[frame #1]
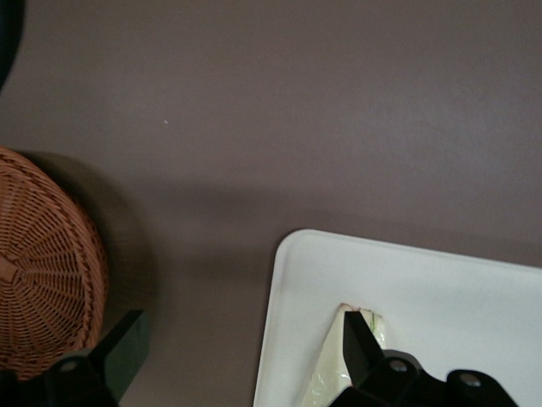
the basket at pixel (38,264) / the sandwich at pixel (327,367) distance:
34 centimeters.
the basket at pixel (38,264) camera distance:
38 centimeters.
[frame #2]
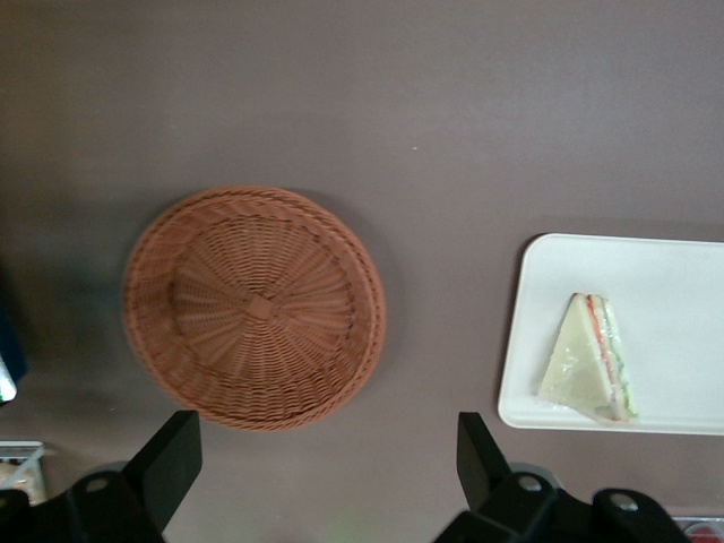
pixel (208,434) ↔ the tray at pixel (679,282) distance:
64 centimeters.
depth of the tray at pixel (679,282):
54 centimeters.
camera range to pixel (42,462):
60 centimeters.
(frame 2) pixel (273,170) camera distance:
49 centimeters.
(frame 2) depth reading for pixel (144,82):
47 centimeters.
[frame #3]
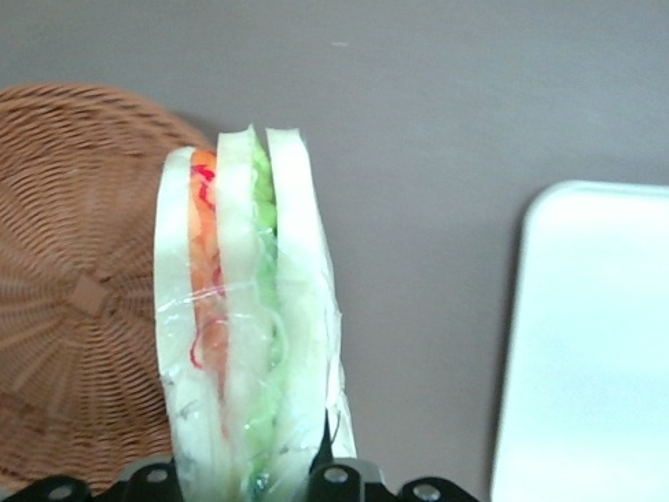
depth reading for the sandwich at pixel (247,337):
13 centimeters.
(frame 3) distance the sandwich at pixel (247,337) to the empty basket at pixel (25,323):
34 centimeters.
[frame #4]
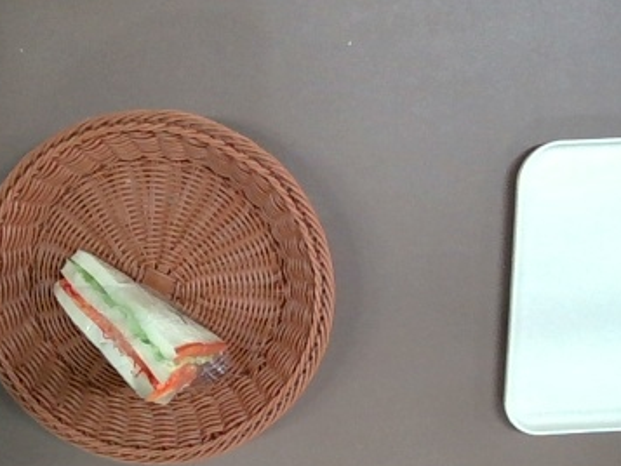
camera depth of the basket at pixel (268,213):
56 centimeters.
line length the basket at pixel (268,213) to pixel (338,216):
7 centimeters.
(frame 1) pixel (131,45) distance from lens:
35 centimeters.
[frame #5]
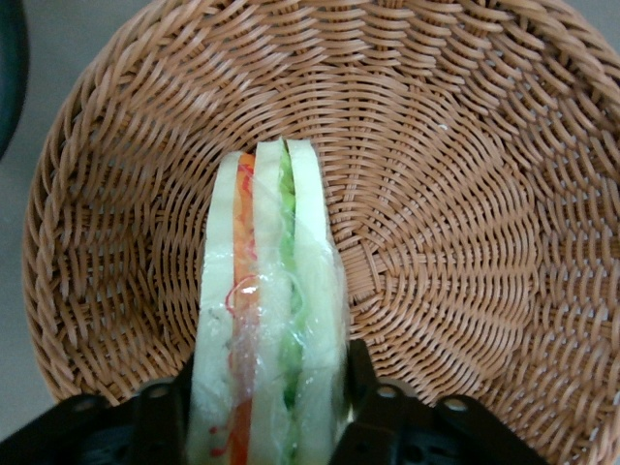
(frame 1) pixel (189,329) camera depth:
38 centimeters.
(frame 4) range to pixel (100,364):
57 centimeters.
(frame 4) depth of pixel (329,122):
58 centimeters.
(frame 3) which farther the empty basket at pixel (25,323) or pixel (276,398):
The empty basket at pixel (25,323).
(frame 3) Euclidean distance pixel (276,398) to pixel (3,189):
36 centimeters.
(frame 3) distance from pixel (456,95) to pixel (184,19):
20 centimeters.
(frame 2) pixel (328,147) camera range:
49 centimeters.
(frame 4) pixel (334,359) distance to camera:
61 centimeters.
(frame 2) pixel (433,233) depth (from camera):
52 centimeters.
